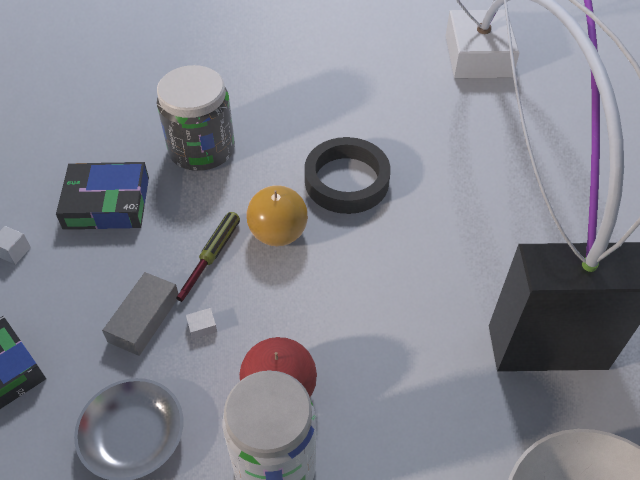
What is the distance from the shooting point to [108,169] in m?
0.84

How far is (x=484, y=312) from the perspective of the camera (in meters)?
0.76

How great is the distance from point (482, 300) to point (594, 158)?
0.21 meters

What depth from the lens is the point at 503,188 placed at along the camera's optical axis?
0.87m

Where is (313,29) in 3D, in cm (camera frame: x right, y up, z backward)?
(-0.9, 30.7, -105.2)

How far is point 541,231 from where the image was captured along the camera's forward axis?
82.6 centimetres

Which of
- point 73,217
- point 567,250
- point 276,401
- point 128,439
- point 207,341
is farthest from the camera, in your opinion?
point 73,217

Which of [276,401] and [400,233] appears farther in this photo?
[400,233]

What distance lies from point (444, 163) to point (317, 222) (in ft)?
0.60

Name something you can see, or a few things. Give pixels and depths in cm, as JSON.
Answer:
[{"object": "bowl", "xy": [128, 429], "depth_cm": 67.7}, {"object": "box", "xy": [103, 196], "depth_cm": 81.9}]

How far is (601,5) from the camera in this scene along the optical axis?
1.09 meters

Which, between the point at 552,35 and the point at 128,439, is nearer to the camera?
the point at 128,439

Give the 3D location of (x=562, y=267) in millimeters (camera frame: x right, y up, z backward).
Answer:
(208, -24, -618)

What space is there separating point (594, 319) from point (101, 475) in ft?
1.50

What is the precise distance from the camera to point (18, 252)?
2.602 ft

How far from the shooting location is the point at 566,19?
67.8cm

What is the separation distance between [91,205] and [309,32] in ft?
1.41

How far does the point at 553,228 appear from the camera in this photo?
82.9cm
